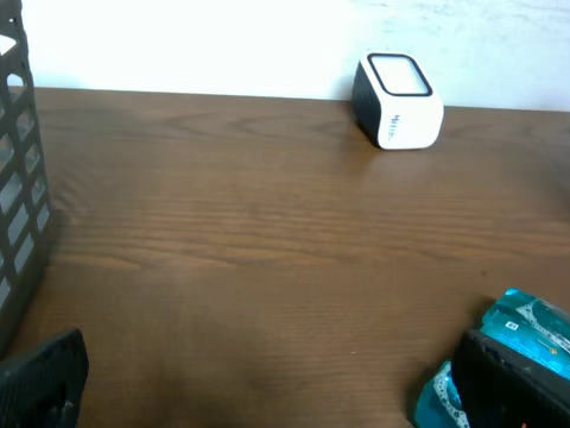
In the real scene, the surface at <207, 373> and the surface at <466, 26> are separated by 0.588 meters, point to point.
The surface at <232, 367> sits 0.242 meters from the camera.
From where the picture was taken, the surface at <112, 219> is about 0.332 meters away.
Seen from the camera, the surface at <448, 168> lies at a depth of 0.480 meters.
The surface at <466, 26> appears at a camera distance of 0.569 meters.
